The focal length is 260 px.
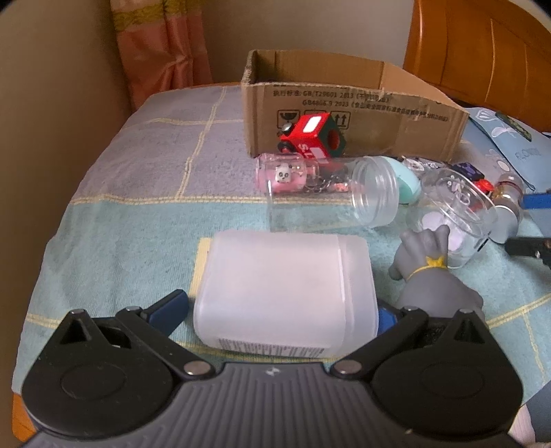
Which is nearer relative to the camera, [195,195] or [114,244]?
[114,244]

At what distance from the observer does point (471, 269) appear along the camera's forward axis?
6.47 inches

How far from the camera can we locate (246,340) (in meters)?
0.108

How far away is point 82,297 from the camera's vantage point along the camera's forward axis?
0.142 metres

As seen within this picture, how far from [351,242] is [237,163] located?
0.507 feet

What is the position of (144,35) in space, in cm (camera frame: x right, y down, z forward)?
(-31.0, -47.4, 42.5)

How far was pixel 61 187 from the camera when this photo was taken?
1.239ft

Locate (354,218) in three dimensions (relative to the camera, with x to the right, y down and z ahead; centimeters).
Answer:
(5.7, -0.9, 17.4)

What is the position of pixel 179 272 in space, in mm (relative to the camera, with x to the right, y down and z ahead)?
(-63, 28, 164)

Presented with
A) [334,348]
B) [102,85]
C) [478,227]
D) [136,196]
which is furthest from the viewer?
[102,85]

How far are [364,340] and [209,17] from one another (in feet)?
3.271

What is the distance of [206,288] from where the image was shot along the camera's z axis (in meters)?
0.113

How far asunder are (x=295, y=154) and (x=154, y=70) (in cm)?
58.4

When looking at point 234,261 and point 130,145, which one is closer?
point 234,261

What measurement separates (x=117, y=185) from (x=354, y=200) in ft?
0.706

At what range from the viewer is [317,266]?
0.391 feet

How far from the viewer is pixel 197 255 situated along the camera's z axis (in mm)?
173

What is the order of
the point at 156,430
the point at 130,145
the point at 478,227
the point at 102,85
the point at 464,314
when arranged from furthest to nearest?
the point at 102,85, the point at 130,145, the point at 478,227, the point at 464,314, the point at 156,430

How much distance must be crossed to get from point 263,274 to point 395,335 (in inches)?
2.54

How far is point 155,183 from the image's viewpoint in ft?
0.729

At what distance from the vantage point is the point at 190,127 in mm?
293

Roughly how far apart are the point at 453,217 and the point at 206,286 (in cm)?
16.8

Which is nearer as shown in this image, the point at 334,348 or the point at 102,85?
the point at 334,348
